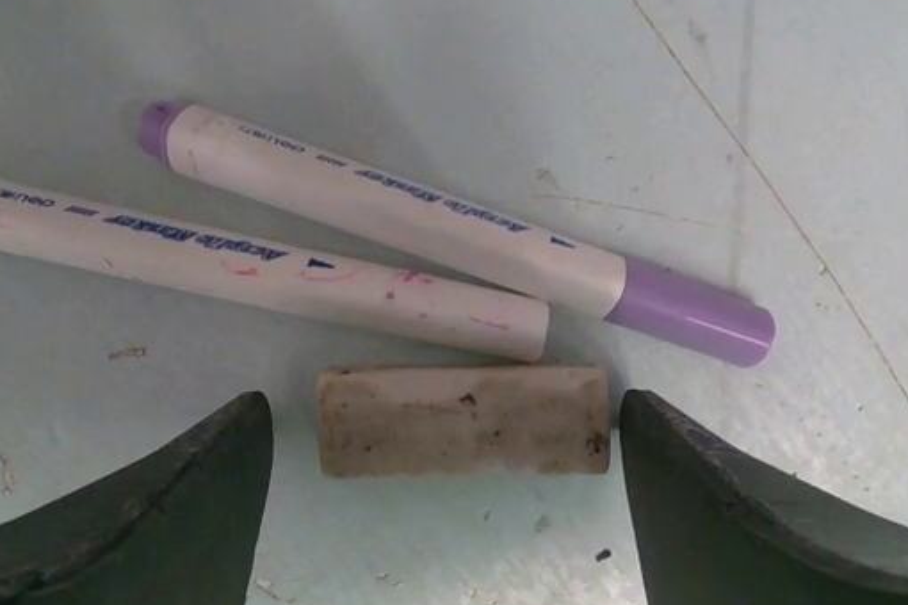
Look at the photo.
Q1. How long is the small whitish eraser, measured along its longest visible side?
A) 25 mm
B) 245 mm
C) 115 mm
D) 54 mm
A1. D

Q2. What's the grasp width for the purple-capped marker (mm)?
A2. 12 mm

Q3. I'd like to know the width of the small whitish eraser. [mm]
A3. 19 mm

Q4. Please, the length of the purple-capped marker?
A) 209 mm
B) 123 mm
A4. B

